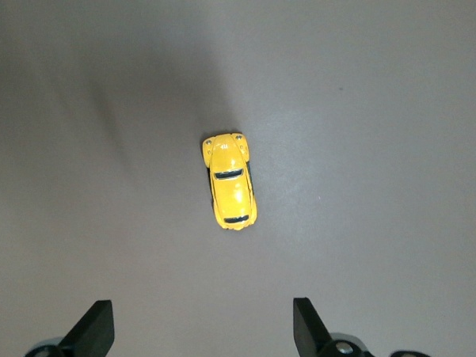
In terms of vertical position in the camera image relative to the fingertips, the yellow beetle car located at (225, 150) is further up.
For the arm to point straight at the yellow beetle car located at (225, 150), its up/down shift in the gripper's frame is 83 mm up.
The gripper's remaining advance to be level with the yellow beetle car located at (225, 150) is 142 mm.
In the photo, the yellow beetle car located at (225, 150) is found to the right of the gripper.
